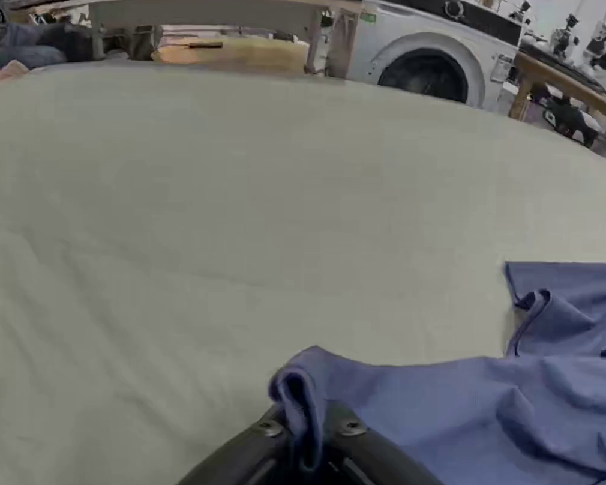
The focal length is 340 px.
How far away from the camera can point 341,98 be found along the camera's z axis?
634mm

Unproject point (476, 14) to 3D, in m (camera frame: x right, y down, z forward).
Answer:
(0.557, -0.746, 0.858)

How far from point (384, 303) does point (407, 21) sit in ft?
3.298

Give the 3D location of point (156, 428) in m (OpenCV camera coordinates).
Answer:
(-0.084, 0.105, 0.164)

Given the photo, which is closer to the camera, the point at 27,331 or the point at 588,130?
the point at 27,331

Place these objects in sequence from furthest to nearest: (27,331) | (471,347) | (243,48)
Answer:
(243,48) > (471,347) > (27,331)

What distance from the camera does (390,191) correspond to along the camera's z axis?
38.9 cm

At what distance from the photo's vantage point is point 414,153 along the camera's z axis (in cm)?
48.6

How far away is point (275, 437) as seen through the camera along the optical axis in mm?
84

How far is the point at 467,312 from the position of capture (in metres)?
0.267

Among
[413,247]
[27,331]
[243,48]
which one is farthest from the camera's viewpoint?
[243,48]

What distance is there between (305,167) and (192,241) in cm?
17.5

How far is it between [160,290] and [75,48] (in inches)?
46.00

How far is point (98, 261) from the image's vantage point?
0.243m

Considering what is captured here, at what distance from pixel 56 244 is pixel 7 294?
0.062 m

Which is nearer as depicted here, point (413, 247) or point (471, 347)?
point (471, 347)

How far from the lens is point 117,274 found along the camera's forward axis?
23.8cm

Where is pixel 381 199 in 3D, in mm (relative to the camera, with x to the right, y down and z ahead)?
(87, -48, 372)

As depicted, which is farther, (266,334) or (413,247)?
(413,247)

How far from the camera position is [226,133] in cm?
43.4

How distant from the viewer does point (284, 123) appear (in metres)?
0.488

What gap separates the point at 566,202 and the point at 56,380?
72.4cm

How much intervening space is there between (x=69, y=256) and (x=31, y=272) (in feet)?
0.120
